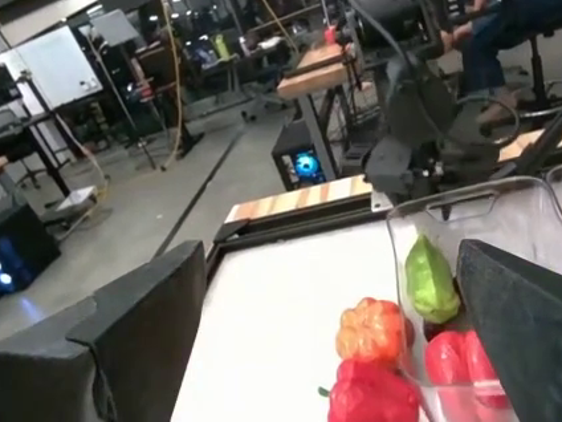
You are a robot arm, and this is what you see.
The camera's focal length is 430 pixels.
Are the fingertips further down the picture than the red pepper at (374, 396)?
no

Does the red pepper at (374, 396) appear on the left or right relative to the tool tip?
right

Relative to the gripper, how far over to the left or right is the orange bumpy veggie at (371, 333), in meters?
right by 0.065

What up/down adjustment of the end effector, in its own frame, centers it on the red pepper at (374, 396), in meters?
down by 0.224

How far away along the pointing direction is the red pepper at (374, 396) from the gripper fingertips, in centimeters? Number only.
17.4

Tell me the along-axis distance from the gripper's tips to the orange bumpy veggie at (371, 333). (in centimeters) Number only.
24.2

